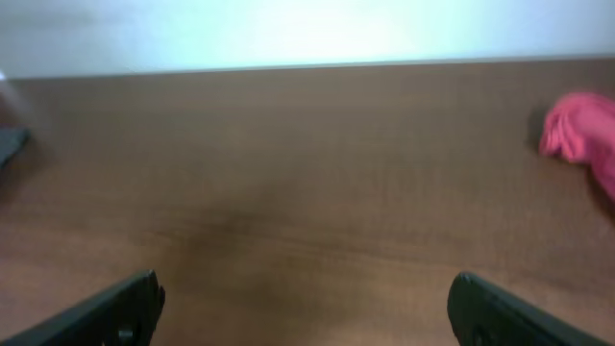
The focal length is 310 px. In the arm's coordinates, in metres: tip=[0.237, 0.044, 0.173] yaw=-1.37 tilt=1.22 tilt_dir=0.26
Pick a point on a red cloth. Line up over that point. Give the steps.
Red cloth: at (578, 139)
Spot straight below the gripper: below the picture
Error right in the picture ≈ 0.270 m
Error up in the picture ≈ 0.220 m
Picture right, in the arm's axes = (cos(yaw), sin(yaw)) = (cos(-1.37), sin(-1.37)) = (0.199, -0.980)
Picture up, in the arm's axes = (-sin(yaw), cos(yaw)) = (0.980, 0.199)
Move = error right × picture right + error up × picture up = 0.270 × (0.199, -0.980) + 0.220 × (0.980, 0.199) = (0.269, -0.221) m
Target = tip + move = (0.237, 0.044) + (0.269, -0.221) = (0.506, -0.177) m
Distance to move = √(0.269² + (-0.221)²) = 0.348 m
Lined up already (within 0.02 m)? 0.348 ≥ 0.02, so no
